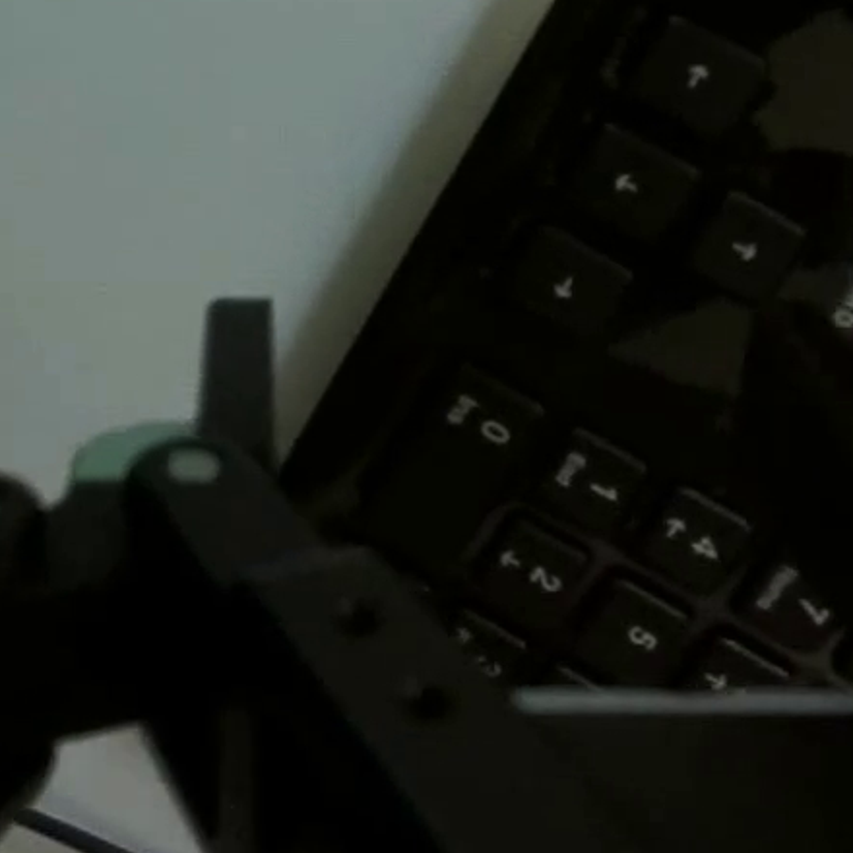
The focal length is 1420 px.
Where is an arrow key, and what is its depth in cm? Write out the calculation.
Pixel: (563, 280)
Opposite edges: (523, 256), (615, 310)
Span in the image = sqrt((615 - 523)**2 + (310 - 256)**2) = 107 px
True span ~ 1.7 cm
Distance from the camera = focal length * true span / span in the image = 1420 * 1.7 / 107 = 22.6 cm
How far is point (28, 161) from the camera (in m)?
0.25
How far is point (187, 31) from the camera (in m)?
0.24
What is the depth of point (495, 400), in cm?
23.2
